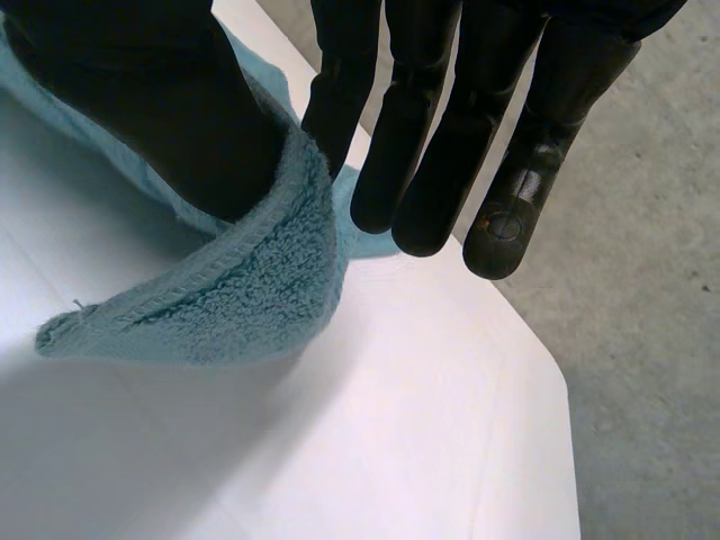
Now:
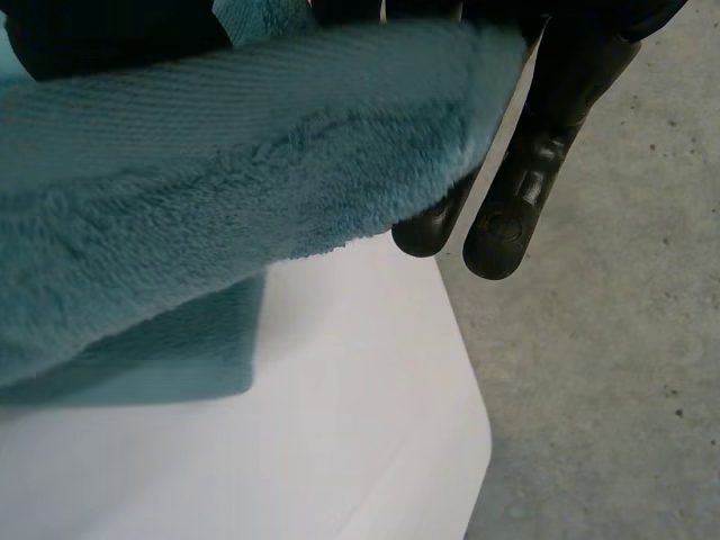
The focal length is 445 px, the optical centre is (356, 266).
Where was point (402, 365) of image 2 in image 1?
[472, 329]
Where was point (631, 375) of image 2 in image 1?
[654, 272]
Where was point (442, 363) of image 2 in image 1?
[499, 321]
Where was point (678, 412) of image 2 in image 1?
[704, 287]
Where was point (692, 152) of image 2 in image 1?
[630, 79]
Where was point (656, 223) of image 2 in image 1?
[625, 144]
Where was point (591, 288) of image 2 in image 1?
[594, 215]
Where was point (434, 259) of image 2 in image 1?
[456, 240]
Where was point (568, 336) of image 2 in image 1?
[591, 261]
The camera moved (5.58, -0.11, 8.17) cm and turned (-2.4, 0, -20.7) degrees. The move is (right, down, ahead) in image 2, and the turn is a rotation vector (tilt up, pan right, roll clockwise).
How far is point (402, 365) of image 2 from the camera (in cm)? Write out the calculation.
In image 1: (472, 329)
Lens distortion: small
Corrected for the turn = (472, 329) rotated by (2.4, 0, 20.7) degrees = (445, 347)
Shift in x = 445 - 402 = 43 px
Pixels from centre = 445 - 356 = 89 px
Depth = (focal length * move right - pixels from centre * move ahead) / shift = (445 * 5.58 - 89 * 8.17) / 43 = (2483.1 - 727.13) / 43 = 1755.97 / 43 = 40.8 cm
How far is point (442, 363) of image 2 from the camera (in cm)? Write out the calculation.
In image 1: (499, 321)
Lens distortion: small
Corrected for the turn = (499, 321) rotated by (2.4, 0, 20.7) degrees = (473, 349)
Shift in x = 473 - 442 = 31 px
Pixels from centre = 473 - 356 = 117 px
Depth = (focal length * move right - pixels from centre * move ahead) / shift = (445 * 5.58 - 117 * 8.17) / 31 = (2483.1 - 955.89) / 31 = 1527.21 / 31 = 49.3 cm
